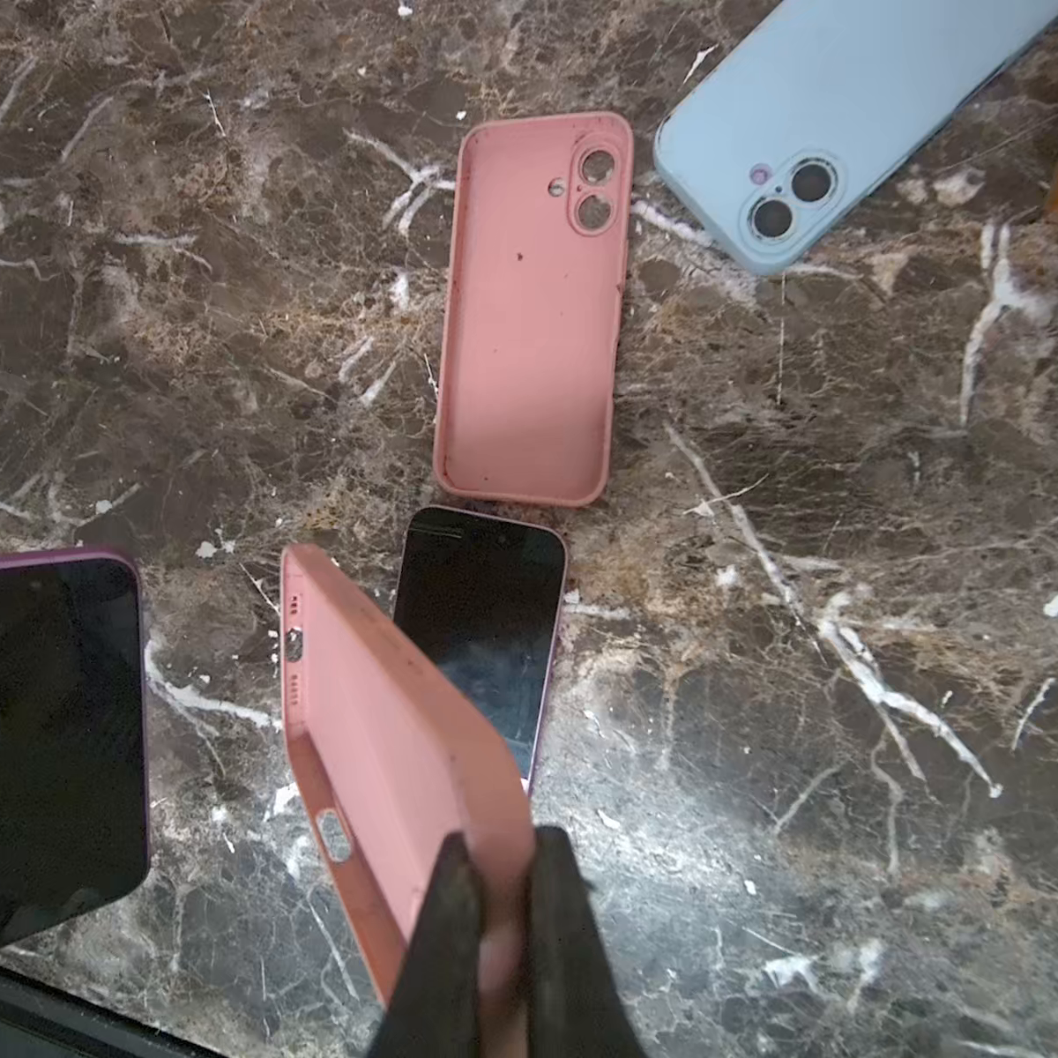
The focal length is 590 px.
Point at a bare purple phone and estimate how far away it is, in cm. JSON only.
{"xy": [58, 759], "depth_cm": 20.3}
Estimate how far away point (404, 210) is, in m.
0.269
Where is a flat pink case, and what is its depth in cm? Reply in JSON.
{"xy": [532, 311], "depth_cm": 25.2}
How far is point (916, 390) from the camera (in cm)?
22.3
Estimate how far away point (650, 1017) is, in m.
0.237
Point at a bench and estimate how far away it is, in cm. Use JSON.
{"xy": [944, 642], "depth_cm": 21.9}
